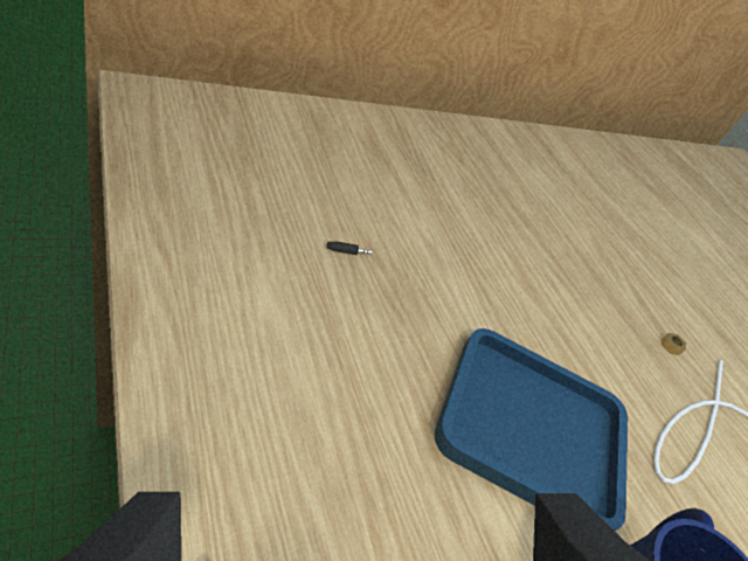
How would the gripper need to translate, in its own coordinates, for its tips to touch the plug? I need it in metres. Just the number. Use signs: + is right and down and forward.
[-0.01, -0.06, 0.38]
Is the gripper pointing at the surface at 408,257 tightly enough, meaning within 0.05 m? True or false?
false
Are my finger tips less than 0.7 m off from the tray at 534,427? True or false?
true
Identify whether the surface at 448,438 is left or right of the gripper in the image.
right
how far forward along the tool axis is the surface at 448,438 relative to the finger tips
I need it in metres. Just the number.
0.25
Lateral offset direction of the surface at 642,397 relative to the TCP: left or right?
right
